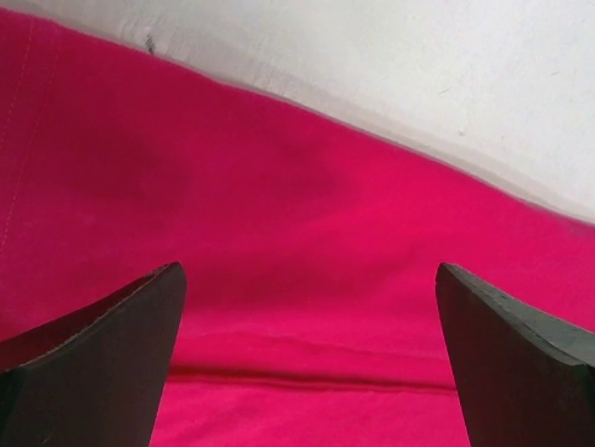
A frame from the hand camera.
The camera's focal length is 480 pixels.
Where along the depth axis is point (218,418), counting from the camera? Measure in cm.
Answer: It's 21.2 cm away.
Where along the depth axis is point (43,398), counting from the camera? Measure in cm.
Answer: About 7.6 cm.
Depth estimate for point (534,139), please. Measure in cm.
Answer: Point (534,139) sits about 23.0 cm away.
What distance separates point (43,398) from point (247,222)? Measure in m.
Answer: The distance is about 0.111 m.
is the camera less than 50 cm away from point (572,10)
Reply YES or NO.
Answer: YES.
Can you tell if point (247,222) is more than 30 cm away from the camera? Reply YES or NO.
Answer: NO.
